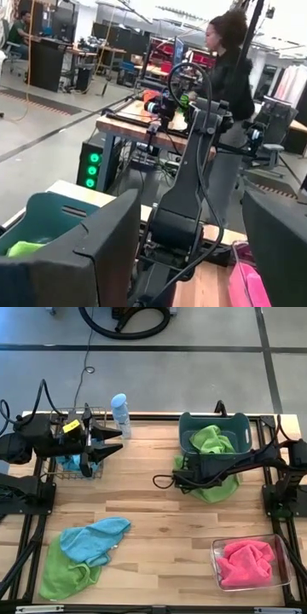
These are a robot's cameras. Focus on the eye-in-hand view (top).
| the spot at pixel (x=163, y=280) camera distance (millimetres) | 358 |
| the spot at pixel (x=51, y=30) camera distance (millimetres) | 5379 |
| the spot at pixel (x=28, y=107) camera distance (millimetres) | 4521 |
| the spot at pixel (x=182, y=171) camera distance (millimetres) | 432 |
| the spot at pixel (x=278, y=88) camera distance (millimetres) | 4976 |
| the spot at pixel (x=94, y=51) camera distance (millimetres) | 5563 |
